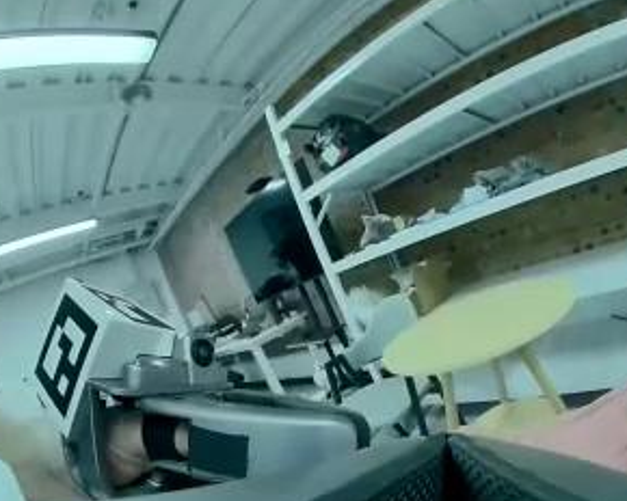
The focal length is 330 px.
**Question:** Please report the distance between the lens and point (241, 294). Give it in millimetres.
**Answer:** 4071

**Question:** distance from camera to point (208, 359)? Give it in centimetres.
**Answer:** 23

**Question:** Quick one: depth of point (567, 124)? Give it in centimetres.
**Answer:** 129

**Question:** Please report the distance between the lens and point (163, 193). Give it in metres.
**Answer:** 4.66

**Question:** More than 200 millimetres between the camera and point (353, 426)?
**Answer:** No

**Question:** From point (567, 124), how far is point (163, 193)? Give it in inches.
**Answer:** 185

